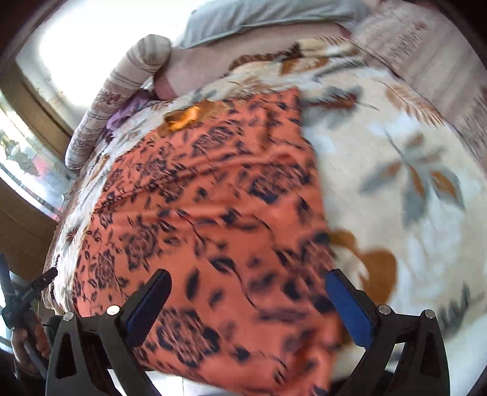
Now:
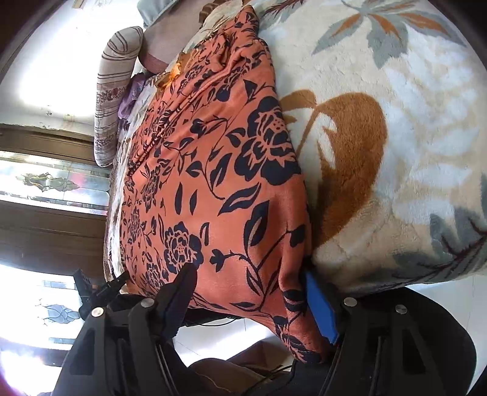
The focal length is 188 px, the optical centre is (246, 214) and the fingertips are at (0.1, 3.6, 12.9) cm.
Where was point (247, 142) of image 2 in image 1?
[298, 268]
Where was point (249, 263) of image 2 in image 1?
[282, 365]
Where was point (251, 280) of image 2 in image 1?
[278, 376]
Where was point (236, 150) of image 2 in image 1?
[285, 271]
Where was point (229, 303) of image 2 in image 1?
[239, 387]
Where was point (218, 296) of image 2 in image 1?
[228, 381]
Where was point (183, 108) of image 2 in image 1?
[199, 172]
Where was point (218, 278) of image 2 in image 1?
[237, 369]
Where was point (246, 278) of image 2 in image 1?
[273, 374]
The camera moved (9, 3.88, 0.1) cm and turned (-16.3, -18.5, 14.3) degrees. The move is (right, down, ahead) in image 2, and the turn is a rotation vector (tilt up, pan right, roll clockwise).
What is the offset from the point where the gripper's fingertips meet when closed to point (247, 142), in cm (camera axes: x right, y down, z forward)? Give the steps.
Match in image 1: (298, 268)
Lens distortion: small
Without the rotation = (298, 268) rotated by (16.3, 18.5, -14.3) degrees = (376, 193)
Shift in x = 376 − 247 = 129 px
Pixels from centre = 376 − 246 = 130 px
Depth = (focal length × move right − pixels from centre × move ahead) / shift = (188 × 9 − 130 × 0.1) / 129 = (1692 − 13) / 129 = 1679 / 129 = 13.0 cm
Right of the camera ≈ 0.1 cm
Down from the camera ≈ -5.3 cm
From the fingertips = (right, down, depth) − fingertips = (0.1, -5.3, 13.0) − (0.1, 3.6, 12.9) = (0.0, -8.9, 0.1) cm
Between the fingers? no
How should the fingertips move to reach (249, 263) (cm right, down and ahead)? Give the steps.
Match in image 1: (282, 365)
Lens distortion: too large to triangulate
Depth ≈ 12.1 cm
Right of the camera = (x − centre x) × depth / focal length = (249 − 246) × 12.1 / 188 = 0.2 cm
Down from the camera = (y − centre y) × depth / focal length = (263 − 214) × 12.1 / 188 = 3.2 cm
From the fingertips = (right, down, depth) − fingertips = (0.2, 3.2, 12.1) − (0.1, 3.6, 12.9) = (0.1, -0.4, -0.8) cm
Between the fingers? yes
